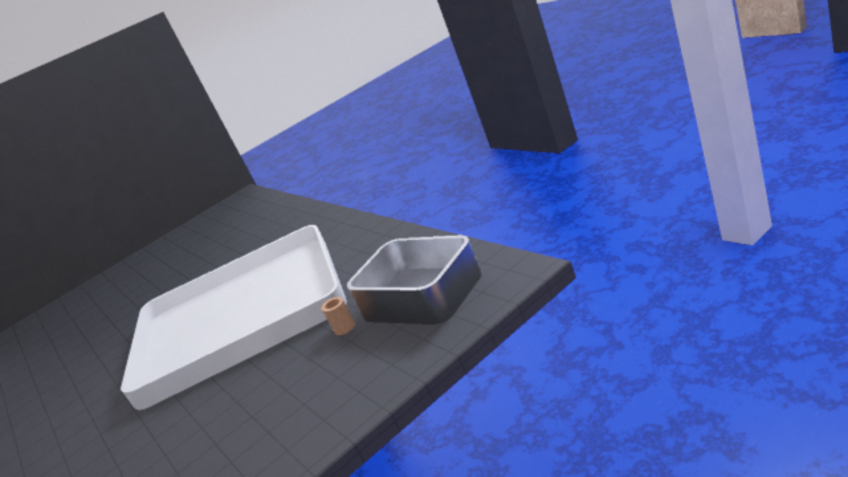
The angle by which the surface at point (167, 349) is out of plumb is 90 degrees.
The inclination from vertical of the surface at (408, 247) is 2 degrees.
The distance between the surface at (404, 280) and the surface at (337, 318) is 120mm.
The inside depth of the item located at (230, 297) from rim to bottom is 29mm.
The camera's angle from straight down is 65 degrees.
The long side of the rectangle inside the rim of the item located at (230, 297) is 324mm.
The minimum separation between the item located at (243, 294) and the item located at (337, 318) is 31mm.
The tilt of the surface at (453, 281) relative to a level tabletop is 90 degrees.
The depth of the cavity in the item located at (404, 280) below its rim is 50mm.
